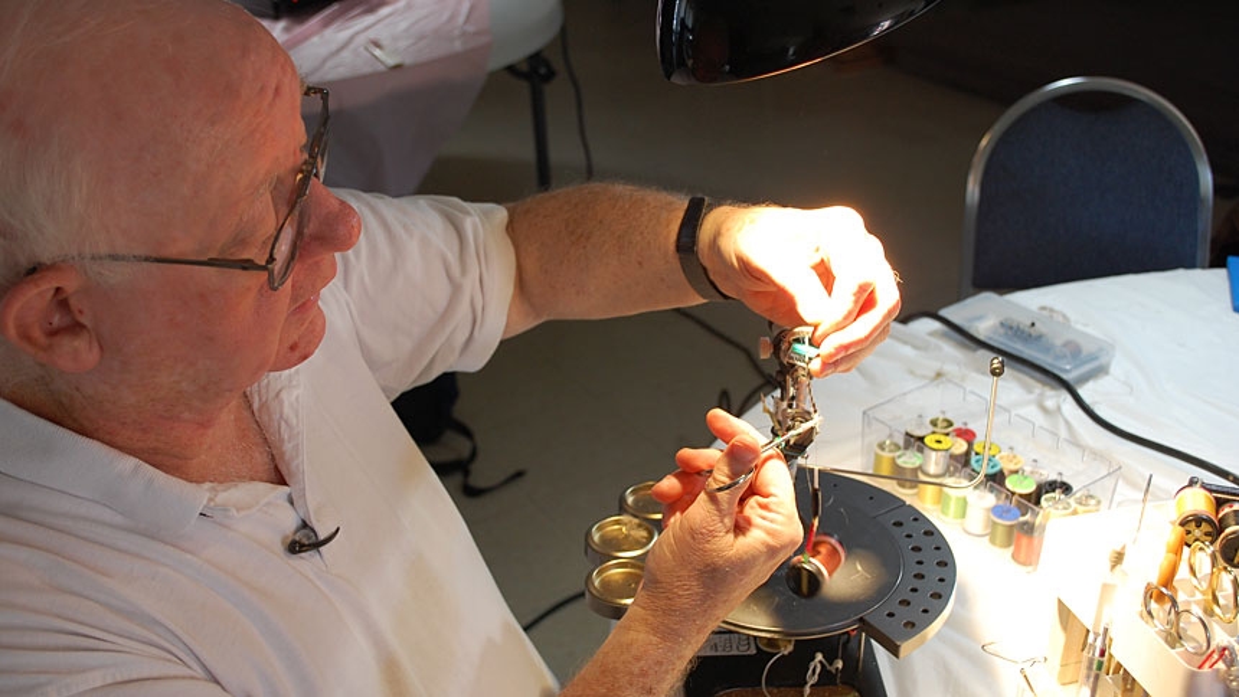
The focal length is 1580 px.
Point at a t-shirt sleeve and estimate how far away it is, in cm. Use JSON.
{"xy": [425, 285], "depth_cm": 99.3}
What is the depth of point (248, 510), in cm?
82.0
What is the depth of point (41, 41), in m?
0.715
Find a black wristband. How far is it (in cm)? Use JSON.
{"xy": [690, 249], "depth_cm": 100.0}
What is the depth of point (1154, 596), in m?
0.811
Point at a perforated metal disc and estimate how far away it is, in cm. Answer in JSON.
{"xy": [868, 573], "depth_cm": 88.4}
